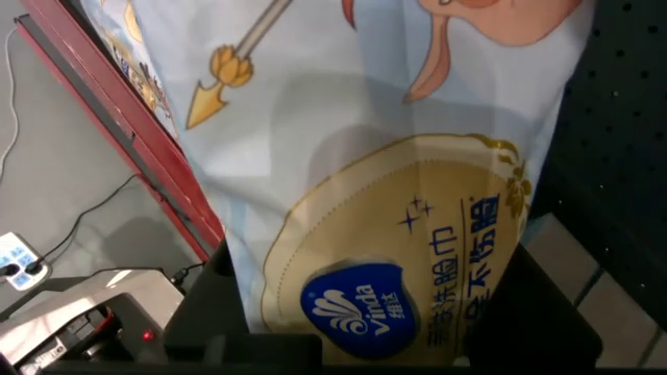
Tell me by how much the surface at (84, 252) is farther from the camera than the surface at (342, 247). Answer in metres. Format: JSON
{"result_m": 1.041}
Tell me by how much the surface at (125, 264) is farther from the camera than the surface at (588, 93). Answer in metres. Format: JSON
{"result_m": 0.799}
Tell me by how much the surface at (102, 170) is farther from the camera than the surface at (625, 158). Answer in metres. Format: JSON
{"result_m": 0.833}
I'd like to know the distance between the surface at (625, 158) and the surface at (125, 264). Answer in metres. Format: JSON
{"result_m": 1.270}
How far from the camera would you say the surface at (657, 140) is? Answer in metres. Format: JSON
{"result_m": 0.294}
